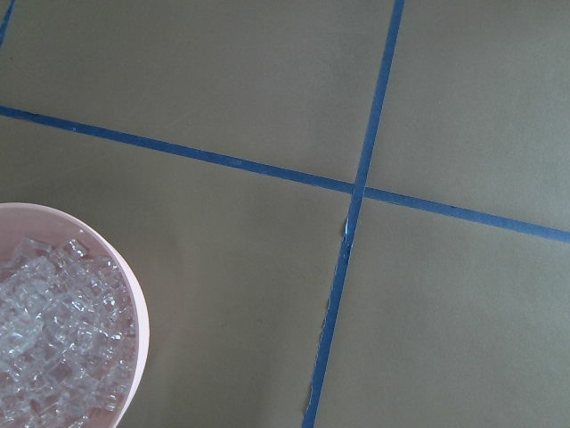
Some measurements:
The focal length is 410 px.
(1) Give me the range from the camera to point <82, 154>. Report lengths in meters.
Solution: Around 0.408 m.
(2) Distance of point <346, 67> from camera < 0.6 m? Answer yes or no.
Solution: yes
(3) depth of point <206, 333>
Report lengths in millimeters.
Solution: That's 373 mm.
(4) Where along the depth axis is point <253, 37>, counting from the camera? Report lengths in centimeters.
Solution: Roughly 42.7 cm.
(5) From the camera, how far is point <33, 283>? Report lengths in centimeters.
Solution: 33.6 cm from the camera.
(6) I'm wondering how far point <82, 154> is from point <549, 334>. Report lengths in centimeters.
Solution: Approximately 47.0 cm.
